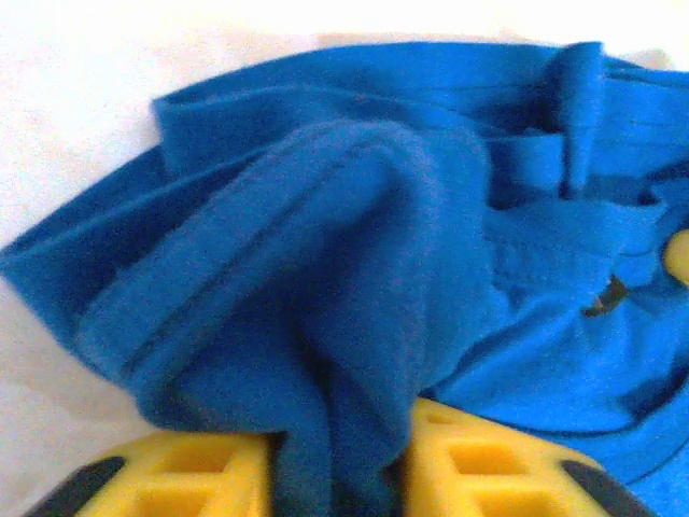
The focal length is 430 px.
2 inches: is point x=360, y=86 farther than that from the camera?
yes
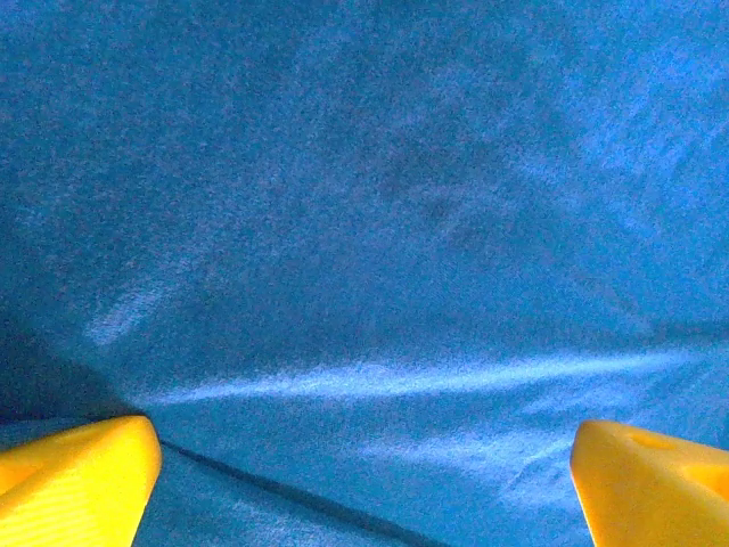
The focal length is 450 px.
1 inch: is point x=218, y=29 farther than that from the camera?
yes
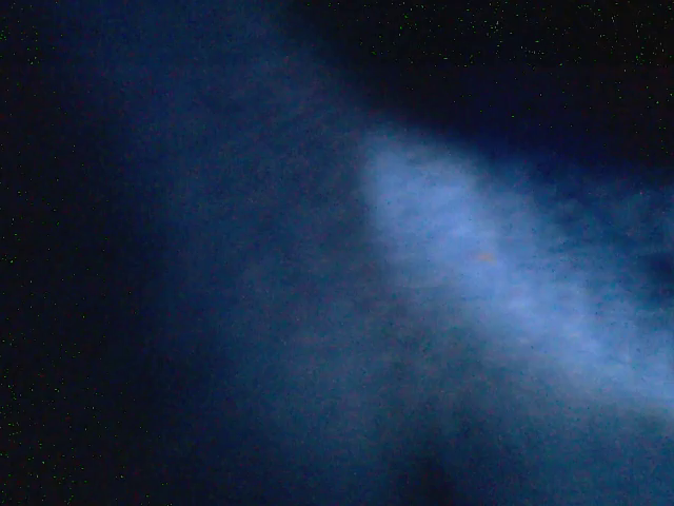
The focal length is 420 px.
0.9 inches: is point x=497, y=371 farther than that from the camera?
yes
